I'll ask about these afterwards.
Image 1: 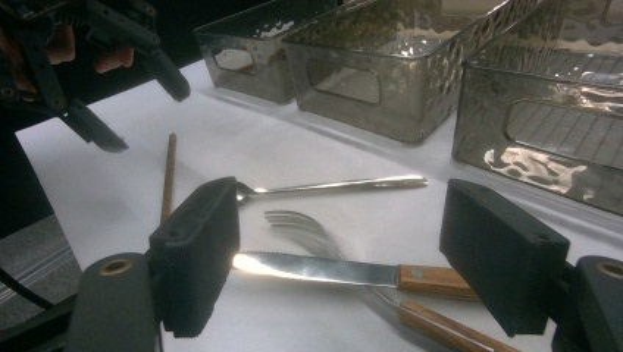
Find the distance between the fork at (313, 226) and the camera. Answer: 21.9 cm
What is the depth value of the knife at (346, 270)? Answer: 17.0 cm
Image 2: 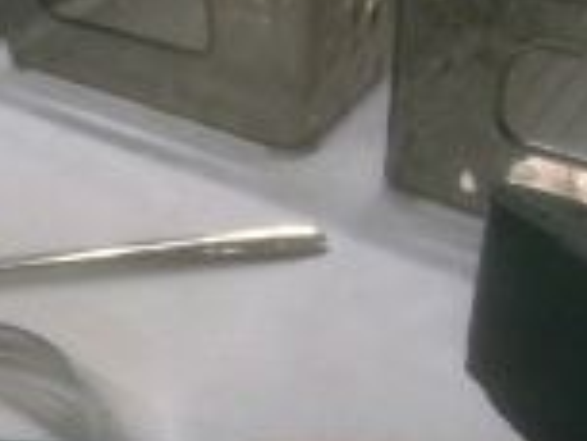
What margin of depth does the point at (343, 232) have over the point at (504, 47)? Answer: 3.6 cm
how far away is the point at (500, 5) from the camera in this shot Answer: 22.2 cm
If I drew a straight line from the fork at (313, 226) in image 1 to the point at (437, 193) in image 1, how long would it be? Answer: 9.0 cm
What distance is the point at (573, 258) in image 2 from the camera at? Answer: 8.7 cm
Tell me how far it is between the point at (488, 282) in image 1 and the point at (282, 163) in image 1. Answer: 21.8 cm
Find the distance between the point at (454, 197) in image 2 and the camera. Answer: 26.5 cm
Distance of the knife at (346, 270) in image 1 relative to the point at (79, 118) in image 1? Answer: 19.7 cm
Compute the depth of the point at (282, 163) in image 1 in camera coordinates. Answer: 28.3 cm
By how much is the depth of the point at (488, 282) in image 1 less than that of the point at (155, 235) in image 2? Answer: 18.1 cm
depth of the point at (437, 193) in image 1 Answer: 22.5 cm
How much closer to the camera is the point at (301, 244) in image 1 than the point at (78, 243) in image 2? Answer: 5.1 cm
